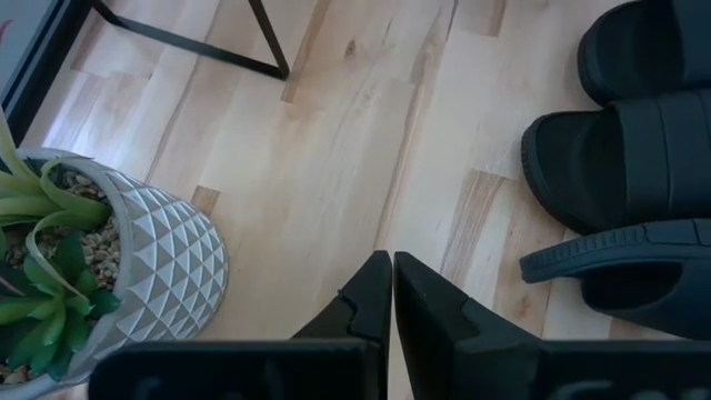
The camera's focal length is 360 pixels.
Q: Using the camera on the wrist, should the hand be nudged up or down to point right at the black slide at pixel (642,50)?
A: up
Q: How far does the hand have to reach forward to get level with the black slide at pixel (642,50)? Give it in cm. Roughly is fine.
A: approx. 21 cm
Q: what depth is the potted plant at pixel (114,255) at
Give it in cm. Roughly is fine.
A: approx. 18 cm
Q: How big is the sideways gap from the hand to the black slide at pixel (642,50), and which way? Give it in cm. Roughly is fine.
A: 21 cm to the right
Q: If you want to line up with the potted plant at pixel (114,255), is it a left or a right move?
A: left
